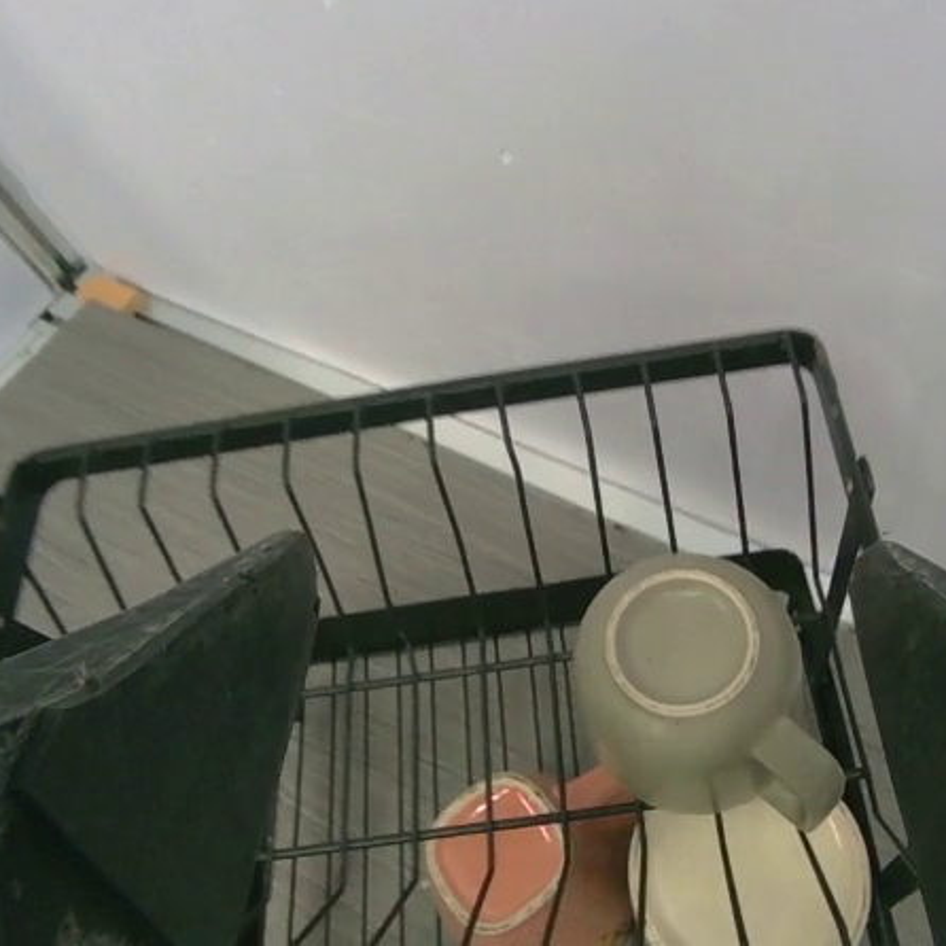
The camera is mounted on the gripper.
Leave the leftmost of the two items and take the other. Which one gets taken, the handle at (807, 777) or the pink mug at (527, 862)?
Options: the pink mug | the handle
the handle
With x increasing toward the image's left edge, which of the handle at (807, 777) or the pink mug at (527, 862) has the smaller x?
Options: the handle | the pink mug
the handle
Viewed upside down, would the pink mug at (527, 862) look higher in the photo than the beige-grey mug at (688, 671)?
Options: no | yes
yes
